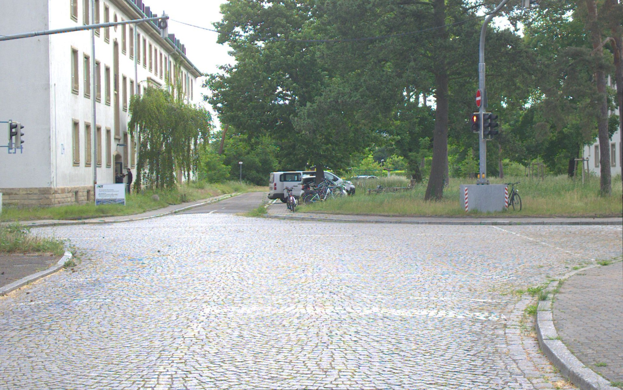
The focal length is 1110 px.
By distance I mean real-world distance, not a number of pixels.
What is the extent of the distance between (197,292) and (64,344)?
445 centimetres

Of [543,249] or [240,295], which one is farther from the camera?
[543,249]

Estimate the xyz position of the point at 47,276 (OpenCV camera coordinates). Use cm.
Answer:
(-409, 133, 1739)

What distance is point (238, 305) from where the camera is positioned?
13.1 metres

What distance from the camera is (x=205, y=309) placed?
12.8m

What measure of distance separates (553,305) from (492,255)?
27.0 feet

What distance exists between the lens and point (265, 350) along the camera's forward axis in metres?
9.68

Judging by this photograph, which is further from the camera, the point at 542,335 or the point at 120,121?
the point at 120,121

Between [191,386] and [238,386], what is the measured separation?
339 mm

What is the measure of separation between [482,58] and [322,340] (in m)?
31.2

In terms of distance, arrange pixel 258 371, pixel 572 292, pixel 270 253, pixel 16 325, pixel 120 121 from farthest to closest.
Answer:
pixel 120 121
pixel 270 253
pixel 572 292
pixel 16 325
pixel 258 371

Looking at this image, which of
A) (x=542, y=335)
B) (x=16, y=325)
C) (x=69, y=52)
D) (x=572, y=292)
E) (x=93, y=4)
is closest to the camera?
(x=542, y=335)

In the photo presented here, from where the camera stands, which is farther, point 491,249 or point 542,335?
point 491,249

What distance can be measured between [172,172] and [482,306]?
5491cm

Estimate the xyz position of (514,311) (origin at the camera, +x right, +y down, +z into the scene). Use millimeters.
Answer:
(2385, 1388, 12946)

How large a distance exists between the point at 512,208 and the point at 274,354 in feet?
93.1

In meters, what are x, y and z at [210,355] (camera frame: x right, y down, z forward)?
(-0.84, 1.38, 9.43)

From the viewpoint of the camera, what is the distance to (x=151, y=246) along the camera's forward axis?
24.4 m

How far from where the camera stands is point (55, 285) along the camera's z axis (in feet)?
54.4

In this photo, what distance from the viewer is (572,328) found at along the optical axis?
1078cm

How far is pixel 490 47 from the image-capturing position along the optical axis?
37.5 m

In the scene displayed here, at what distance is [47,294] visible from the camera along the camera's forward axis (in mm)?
15173

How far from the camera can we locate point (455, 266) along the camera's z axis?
1866 cm
